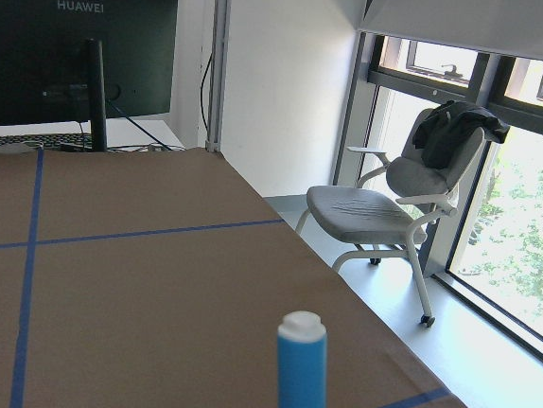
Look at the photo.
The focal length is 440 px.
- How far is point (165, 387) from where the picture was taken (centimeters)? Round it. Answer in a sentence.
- I'd estimate 41 centimetres.
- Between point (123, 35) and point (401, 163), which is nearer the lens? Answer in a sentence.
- I'd say point (123, 35).
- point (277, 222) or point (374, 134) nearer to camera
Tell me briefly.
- Point (277, 222), it seems.
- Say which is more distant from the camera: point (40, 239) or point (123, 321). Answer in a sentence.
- Point (40, 239) is deeper.
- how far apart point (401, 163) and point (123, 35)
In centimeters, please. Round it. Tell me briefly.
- approx 145 centimetres
